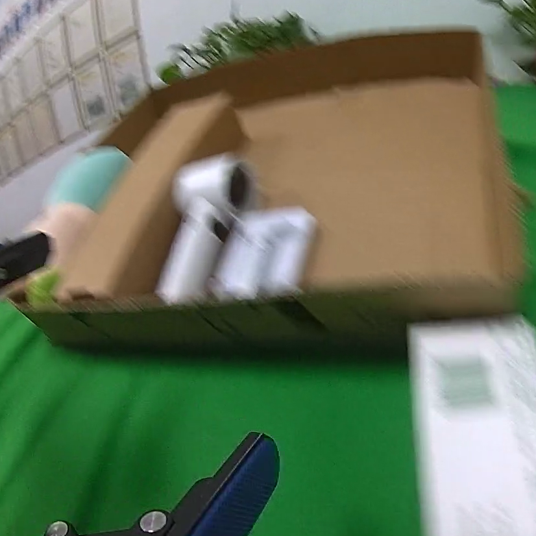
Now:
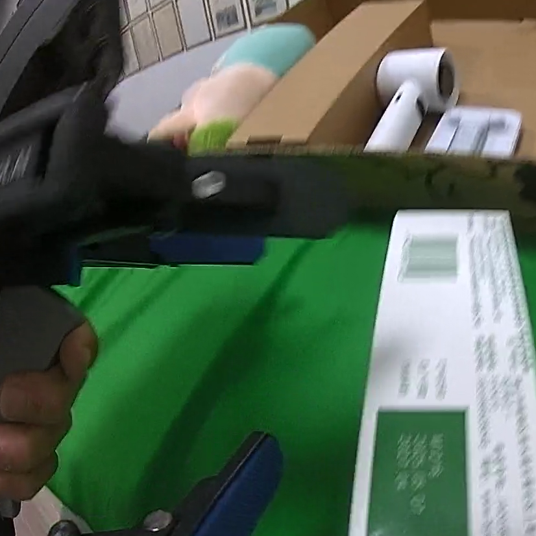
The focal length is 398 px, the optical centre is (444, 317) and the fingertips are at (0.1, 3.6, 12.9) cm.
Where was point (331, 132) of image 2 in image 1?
[137, 276]
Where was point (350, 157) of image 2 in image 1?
[141, 311]
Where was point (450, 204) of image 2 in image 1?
[238, 335]
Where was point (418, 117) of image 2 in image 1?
[213, 239]
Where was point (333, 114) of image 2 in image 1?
[130, 260]
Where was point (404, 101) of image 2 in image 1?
[195, 227]
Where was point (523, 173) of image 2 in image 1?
[284, 308]
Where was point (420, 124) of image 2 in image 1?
[219, 244]
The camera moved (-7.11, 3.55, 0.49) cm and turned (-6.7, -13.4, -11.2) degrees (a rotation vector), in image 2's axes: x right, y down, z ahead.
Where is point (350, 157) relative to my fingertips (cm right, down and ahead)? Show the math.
Match in image 1: (141, 311)
Lens distortion: too large to triangulate
Depth by eye ≈ 19.6 cm
Right of the camera ≈ -5.0 cm
Down from the camera ≈ -8.6 cm
Offset = (right, down, depth) - fingertips = (-5.0, -8.6, 19.6) - (0.1, 3.6, 12.9) = (-5.1, -12.2, 6.7) cm
If I closed now, would that point be between the fingertips? no
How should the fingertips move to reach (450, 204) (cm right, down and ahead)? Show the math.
Match in image 1: (238, 335)
Lens distortion: too large to triangulate
Depth by eye ≈ 21.4 cm
Right of the camera ≈ 0.3 cm
Down from the camera ≈ -6.3 cm
Offset = (right, down, depth) - fingertips = (0.3, -6.3, 21.4) - (0.1, 3.6, 12.9) = (0.2, -9.9, 8.5) cm
If I closed now, would that point be between the fingertips? no
